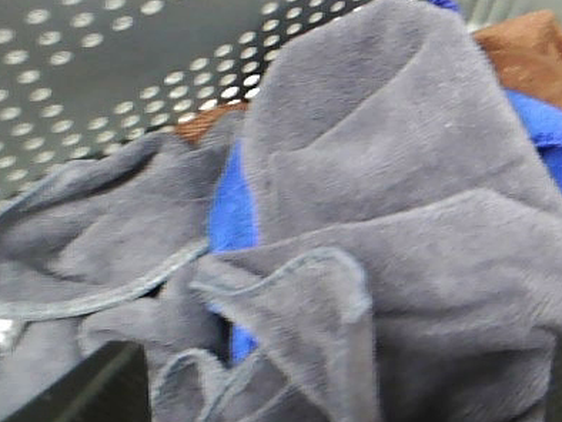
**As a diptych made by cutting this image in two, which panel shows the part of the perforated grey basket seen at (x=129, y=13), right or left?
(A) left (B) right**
(A) left

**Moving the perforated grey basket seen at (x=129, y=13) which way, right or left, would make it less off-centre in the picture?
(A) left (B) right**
(B) right

